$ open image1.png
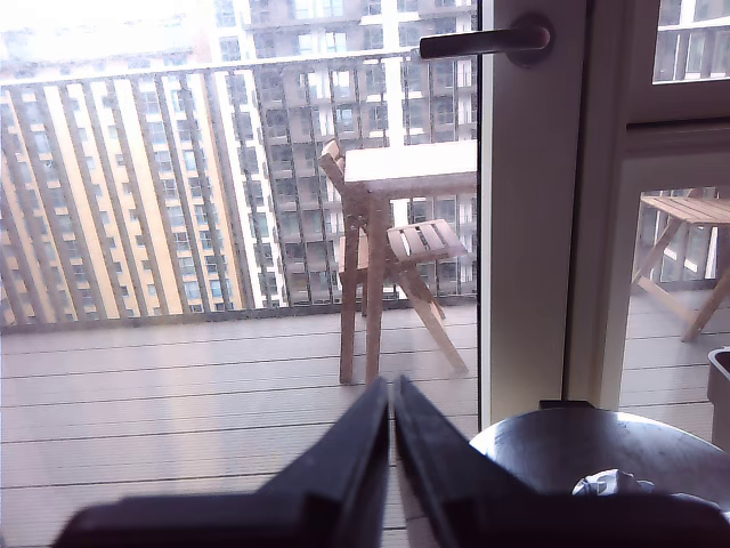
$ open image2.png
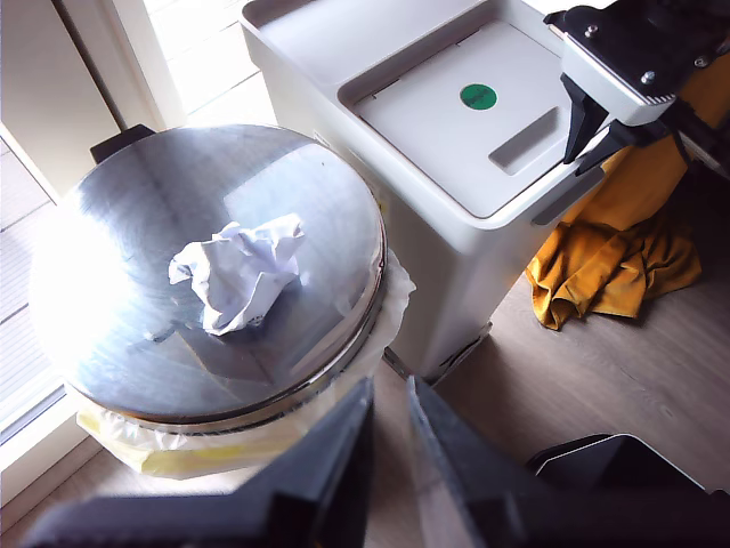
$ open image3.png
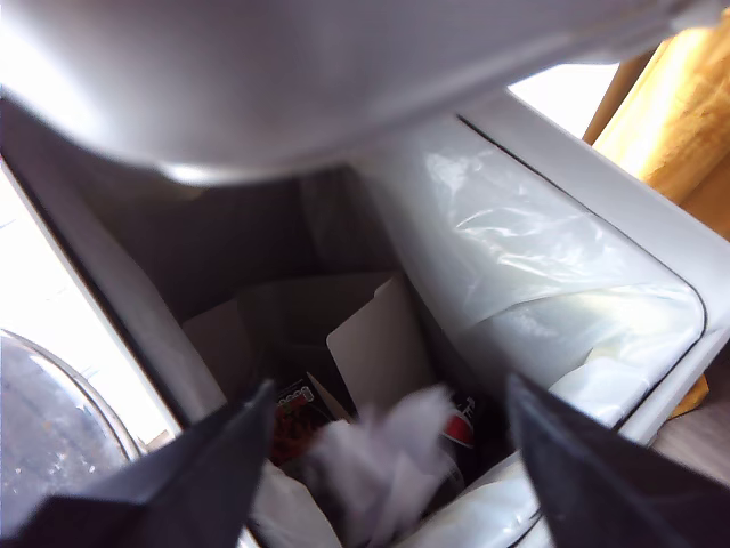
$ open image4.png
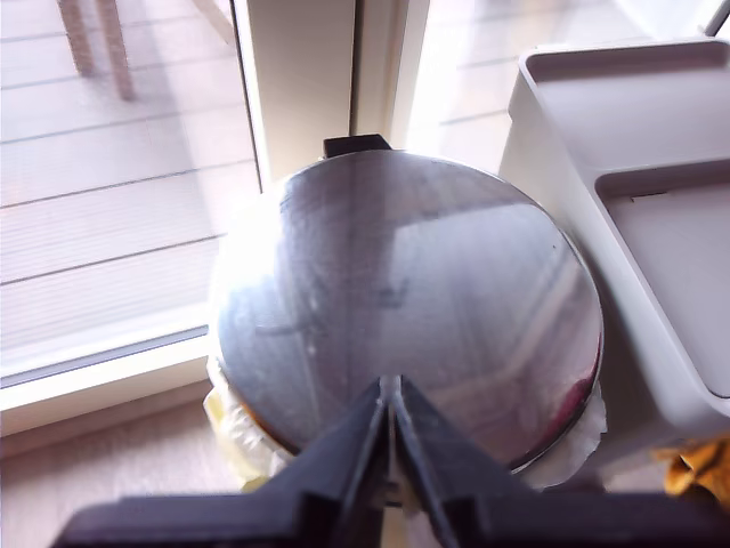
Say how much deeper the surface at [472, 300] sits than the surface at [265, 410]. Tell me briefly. Approximately 5.9 centimetres.
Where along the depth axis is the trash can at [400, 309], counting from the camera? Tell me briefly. Roughly 37.6 centimetres from the viewpoint.
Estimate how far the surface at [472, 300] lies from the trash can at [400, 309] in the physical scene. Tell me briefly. Best guess: 5.5 centimetres.
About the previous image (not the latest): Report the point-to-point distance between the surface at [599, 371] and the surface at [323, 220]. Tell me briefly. Just about 33.2 centimetres.
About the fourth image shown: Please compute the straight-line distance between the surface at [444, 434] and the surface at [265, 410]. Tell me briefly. The distance is about 24.9 centimetres.
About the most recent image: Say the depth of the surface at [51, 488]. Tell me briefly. Estimated at 92.1 centimetres.
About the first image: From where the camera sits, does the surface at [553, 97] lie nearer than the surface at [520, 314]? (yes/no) yes
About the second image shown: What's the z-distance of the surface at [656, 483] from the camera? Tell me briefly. About 88.5 centimetres from the camera.
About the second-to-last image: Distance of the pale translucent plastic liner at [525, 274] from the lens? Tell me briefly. The camera is 31.1 centimetres from the pale translucent plastic liner at [525, 274].
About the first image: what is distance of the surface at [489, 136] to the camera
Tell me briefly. Looks like 62.4 centimetres.
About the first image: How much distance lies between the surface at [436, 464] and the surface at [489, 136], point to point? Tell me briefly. Straight line: 59.0 centimetres.
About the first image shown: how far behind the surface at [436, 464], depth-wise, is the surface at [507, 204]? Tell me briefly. The surface at [507, 204] sits 56.8 centimetres further back.
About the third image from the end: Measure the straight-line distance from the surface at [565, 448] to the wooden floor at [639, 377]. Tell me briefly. 24.5 centimetres or so.
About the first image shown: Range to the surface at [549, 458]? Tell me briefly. About 51.4 centimetres from the camera.
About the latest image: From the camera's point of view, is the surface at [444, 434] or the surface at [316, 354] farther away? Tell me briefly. Farther: the surface at [316, 354]
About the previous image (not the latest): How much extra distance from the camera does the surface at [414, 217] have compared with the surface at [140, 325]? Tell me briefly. Close to 17.4 centimetres.
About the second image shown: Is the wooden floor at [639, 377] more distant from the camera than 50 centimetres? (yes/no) yes
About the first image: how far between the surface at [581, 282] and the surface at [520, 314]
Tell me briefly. I get 8.9 centimetres.
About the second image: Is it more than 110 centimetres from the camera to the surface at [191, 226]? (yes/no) no
